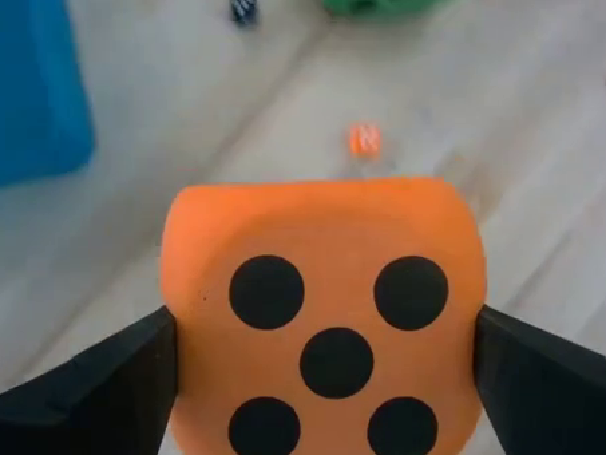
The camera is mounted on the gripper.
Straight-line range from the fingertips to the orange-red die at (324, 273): 2.0 centimeters.
